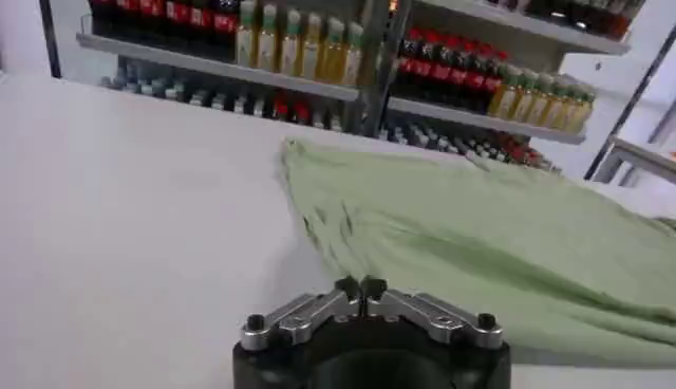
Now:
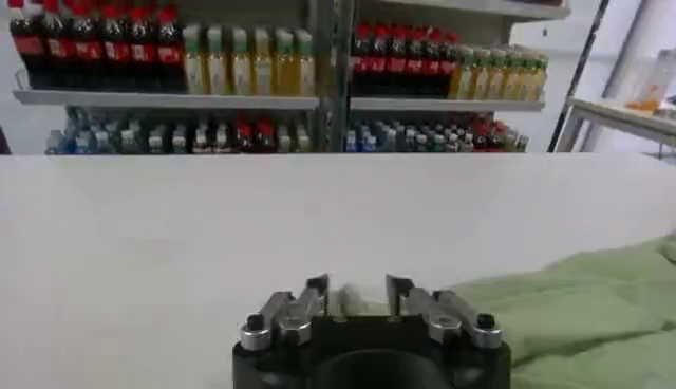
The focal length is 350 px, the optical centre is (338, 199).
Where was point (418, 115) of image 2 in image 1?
[453, 127]
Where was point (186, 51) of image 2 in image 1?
[240, 22]
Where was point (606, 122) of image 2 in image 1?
[647, 166]
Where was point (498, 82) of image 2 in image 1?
[540, 108]
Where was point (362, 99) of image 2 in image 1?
[401, 100]
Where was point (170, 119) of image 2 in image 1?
[212, 88]
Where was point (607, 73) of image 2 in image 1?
[657, 119]
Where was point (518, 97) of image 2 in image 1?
[558, 127]
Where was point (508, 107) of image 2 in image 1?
[546, 135]
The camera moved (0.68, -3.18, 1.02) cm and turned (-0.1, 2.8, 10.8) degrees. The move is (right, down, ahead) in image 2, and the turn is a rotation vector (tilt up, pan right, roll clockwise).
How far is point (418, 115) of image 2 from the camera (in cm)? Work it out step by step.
In image 1: (453, 127)
Lens distortion: small
Corrected for the turn = (453, 127) rotated by (0.1, -2.8, -10.8) degrees = (419, 109)
Shift in y = 109 − 115 = -6 px, too small to triangulate
Depth by eye ≈ 160.0 cm
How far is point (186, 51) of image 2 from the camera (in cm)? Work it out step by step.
In image 1: (240, 22)
Lens distortion: small
Corrected for the turn = (240, 22) rotated by (0.1, -2.8, -10.8) degrees = (189, 42)
Shift in y = 42 − 51 = -9 px, too small to triangulate
Depth by eye ≈ 107.4 cm
